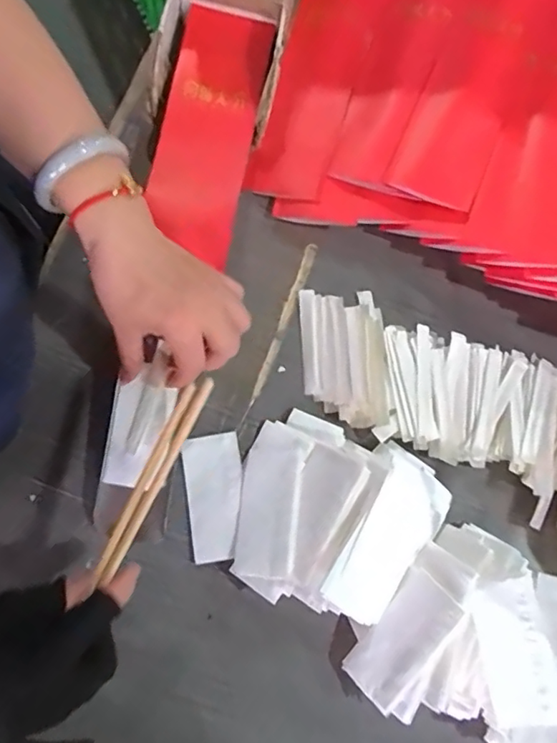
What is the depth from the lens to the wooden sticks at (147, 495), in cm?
34.4
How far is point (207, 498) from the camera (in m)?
0.43
